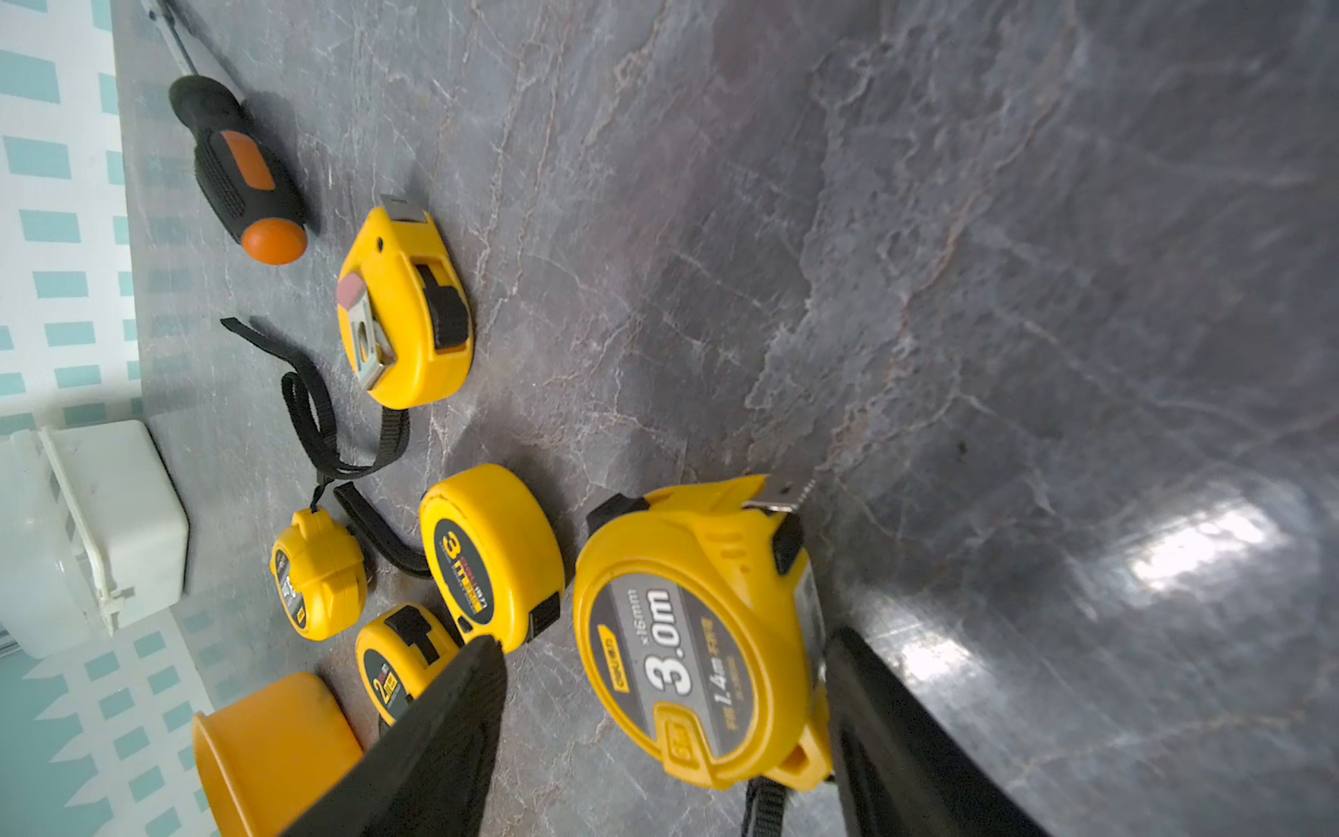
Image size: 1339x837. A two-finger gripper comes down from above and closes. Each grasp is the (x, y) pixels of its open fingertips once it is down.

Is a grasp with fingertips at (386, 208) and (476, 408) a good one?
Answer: Yes

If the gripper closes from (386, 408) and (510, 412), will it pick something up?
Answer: No

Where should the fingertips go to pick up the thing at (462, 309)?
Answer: [[394, 165], [441, 431]]

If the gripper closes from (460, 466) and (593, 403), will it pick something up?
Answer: No

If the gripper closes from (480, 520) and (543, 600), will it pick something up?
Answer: No

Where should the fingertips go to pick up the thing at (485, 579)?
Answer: [[466, 439], [563, 647]]

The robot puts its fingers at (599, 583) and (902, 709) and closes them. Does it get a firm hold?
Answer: Yes

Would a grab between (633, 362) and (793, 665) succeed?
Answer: No

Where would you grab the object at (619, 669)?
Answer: [[591, 504], [879, 543]]

